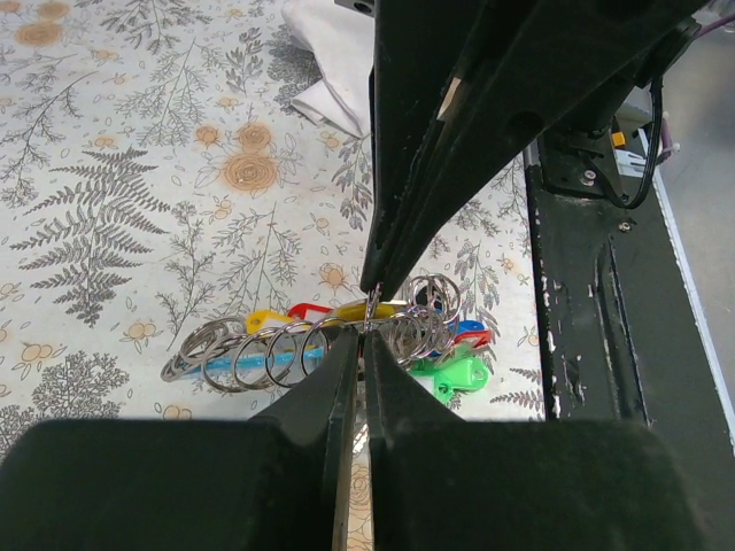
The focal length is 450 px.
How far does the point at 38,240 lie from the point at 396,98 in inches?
12.37

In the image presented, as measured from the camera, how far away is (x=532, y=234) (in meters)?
0.367

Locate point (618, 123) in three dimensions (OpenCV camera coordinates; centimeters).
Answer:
(25.6, -16.3, 45.6)

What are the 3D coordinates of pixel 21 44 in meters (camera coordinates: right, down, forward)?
(-0.319, -0.217, 0.405)

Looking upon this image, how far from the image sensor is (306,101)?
0.398 meters

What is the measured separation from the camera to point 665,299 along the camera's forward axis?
0.342 metres

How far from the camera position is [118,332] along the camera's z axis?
280 millimetres

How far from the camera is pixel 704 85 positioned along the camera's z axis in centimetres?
50.3

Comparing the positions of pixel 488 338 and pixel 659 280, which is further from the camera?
pixel 659 280

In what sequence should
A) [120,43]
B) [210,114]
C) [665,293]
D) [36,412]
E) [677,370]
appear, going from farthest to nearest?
[120,43]
[210,114]
[665,293]
[677,370]
[36,412]

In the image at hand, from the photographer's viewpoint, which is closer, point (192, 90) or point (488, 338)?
point (488, 338)

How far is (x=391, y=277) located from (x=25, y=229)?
11.84 inches

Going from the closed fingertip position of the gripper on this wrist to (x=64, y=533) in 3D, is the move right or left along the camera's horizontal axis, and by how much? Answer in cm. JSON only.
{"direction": "left", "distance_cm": 1.7}

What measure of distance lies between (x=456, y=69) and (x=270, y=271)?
0.810ft

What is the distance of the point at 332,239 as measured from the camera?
337mm

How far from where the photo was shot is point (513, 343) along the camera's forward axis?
311 mm

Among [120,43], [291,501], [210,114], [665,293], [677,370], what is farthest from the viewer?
[120,43]

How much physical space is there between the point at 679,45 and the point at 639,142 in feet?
0.434

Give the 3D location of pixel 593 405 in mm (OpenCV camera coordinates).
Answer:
(148, 83, 294)

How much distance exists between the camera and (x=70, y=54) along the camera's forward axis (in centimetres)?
40.6

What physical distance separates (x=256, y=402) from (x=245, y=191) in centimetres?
16.8

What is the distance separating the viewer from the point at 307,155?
1.239 feet

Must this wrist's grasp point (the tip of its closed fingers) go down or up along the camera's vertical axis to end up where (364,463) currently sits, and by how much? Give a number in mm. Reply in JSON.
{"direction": "down", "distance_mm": 87}

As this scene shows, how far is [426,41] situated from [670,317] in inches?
13.27

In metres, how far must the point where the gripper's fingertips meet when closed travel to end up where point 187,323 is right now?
0.181

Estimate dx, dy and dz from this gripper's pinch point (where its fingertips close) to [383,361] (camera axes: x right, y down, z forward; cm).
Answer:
(0.7, 0.2, -3.6)

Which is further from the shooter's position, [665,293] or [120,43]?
[120,43]
